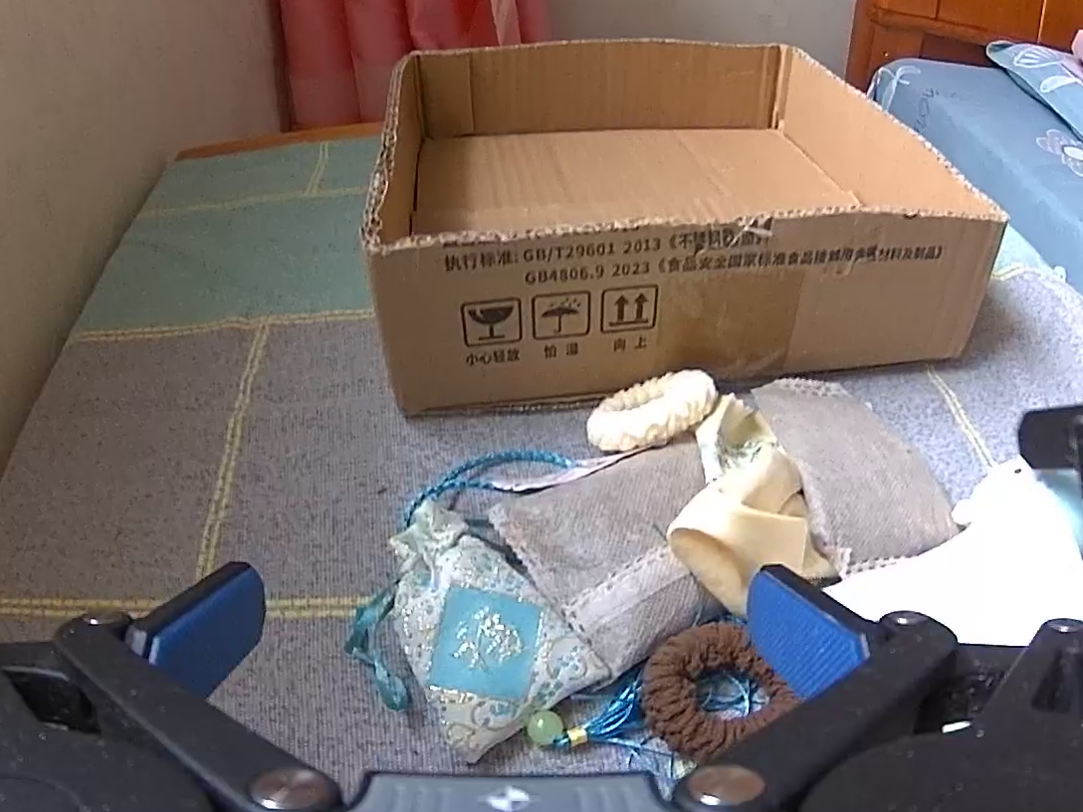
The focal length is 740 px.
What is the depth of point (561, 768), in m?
0.18
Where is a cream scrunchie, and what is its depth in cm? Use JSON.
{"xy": [667, 406], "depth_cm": 24.6}
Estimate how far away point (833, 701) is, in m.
0.07
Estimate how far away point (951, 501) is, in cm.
24.3
